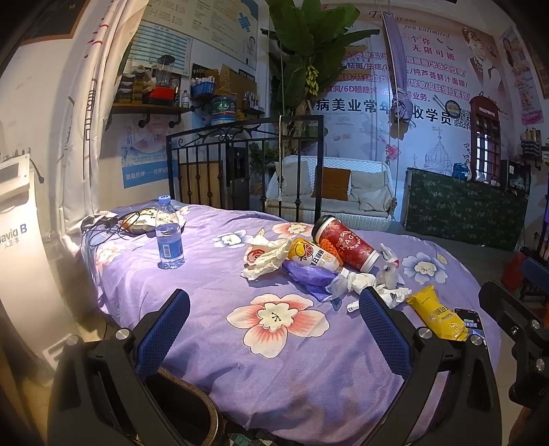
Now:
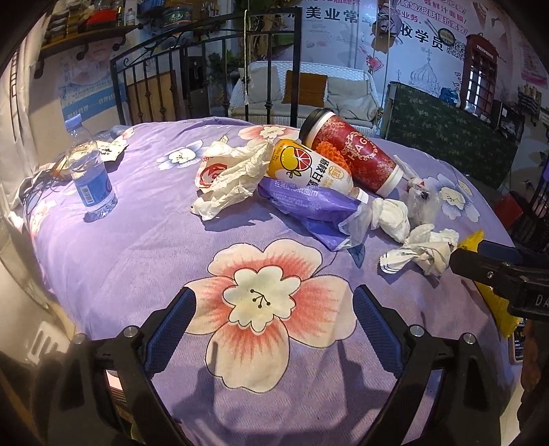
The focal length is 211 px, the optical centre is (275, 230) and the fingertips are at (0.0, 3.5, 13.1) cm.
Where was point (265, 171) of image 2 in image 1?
[286, 256]
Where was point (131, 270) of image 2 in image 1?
[201, 299]
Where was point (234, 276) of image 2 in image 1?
[264, 305]
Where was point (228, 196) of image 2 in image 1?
[264, 268]
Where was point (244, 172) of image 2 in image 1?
[274, 255]
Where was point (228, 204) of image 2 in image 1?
[264, 273]
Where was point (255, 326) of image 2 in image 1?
[271, 328]
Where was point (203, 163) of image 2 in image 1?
[249, 248]
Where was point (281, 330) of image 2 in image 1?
[284, 330]
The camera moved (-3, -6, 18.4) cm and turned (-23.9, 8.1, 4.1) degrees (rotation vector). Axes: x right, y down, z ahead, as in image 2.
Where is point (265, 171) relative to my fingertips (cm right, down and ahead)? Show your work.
Same point in image 1: (286, 256)
Lens distortion: too large to triangulate
Depth ≈ 23.2 cm
Right of the camera ≈ -1.2 cm
Down from the camera ≈ -6.7 cm
Offset = (right, down, depth) − fingertips = (-1.2, -6.7, 23.2) − (0.0, 3.5, 13.1) = (-1.2, -10.2, 10.1) cm
Between the fingers? no
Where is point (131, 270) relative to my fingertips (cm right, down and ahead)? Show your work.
Same point in image 1: (201, 299)
Lens distortion: large, but it mostly cancels out here
With the camera's turn undone = (201, 299) rotated by (23.9, -8.1, -4.1) degrees = (172, 216)
Disparity in y = 216 − 270 = -54 px
Pixels from centre = 216 − 230 = -14 px
Depth = (focal length × move down − pixels from centre × move ahead) ÷ disparity = (211 × (-6) − (-14) × 18.4) ÷ (-54) = (-1266 − (-257.6)) ÷ (-54) = -1008.4 ÷ (-54) = 18.7 cm
Right of the camera ≈ -15.7 cm
Down from the camera ≈ 4.3 cm
Offset = (right, down, depth) − fingertips = (-15.7, 4.3, 18.7) − (0.0, 3.5, 13.1) = (-15.7, 0.8, 5.6) cm
Between the fingers? no
